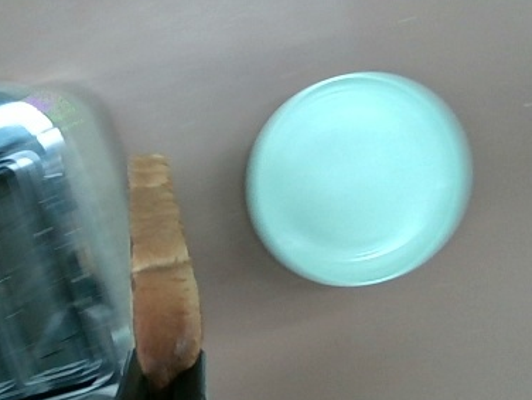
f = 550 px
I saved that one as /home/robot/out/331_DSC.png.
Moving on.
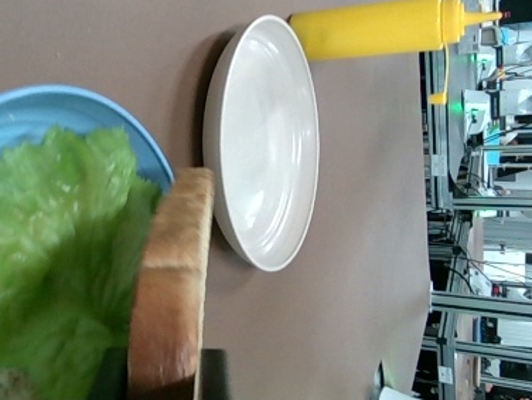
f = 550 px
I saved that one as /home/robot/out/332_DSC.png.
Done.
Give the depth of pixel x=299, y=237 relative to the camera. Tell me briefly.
About 50.2 cm from the camera.
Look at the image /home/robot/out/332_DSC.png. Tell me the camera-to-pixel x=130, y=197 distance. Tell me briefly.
Roughly 22.5 cm from the viewpoint.
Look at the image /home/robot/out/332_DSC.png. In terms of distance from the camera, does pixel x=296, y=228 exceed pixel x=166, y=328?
yes
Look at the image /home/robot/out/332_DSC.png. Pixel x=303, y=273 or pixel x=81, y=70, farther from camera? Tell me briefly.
The more distant is pixel x=303, y=273.
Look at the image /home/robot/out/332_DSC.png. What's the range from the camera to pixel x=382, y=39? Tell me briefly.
Its depth is about 50.9 cm.
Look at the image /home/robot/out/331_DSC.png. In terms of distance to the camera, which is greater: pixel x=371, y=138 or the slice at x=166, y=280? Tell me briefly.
Pixel x=371, y=138 sits farther back.
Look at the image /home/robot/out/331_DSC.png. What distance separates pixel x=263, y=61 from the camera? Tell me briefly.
Roughly 50.6 cm from the viewpoint.
